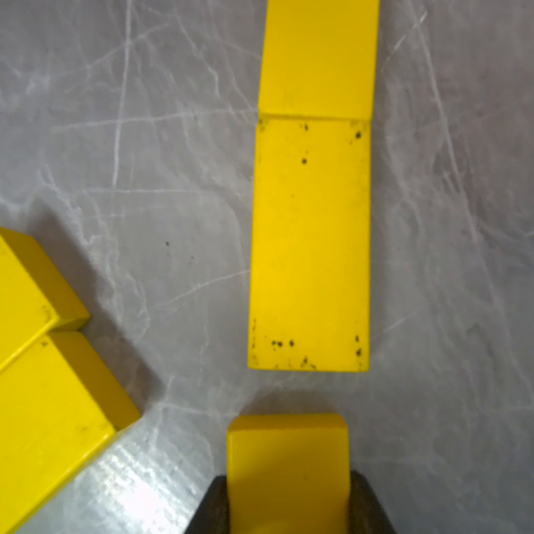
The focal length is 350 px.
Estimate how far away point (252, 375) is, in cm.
10.3
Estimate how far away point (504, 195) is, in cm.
10.6
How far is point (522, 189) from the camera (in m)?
0.106
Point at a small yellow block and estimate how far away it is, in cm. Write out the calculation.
Location: (318, 65)
Edge pixels: (264, 46), (375, 53)
Apparent size = √((375 − 264)² + (53 − 46)²) = 111 px
Real size ≈ 3.1 cm
Depth = focal length × real size ÷ apparent size = 350 × 3.1 ÷ 111 = 9.8 cm
